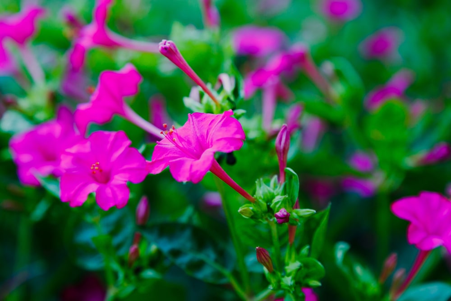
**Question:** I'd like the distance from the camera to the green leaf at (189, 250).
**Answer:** Approx. 28.7 cm

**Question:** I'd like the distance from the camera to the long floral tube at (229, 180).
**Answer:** Approx. 25.6 cm

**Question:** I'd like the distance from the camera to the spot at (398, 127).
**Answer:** Approx. 35.1 cm

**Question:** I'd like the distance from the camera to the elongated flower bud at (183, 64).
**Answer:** Approx. 27.2 cm

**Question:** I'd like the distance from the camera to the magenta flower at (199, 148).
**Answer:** Approx. 25.7 cm

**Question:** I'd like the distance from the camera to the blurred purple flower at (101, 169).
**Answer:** Approx. 27.2 cm

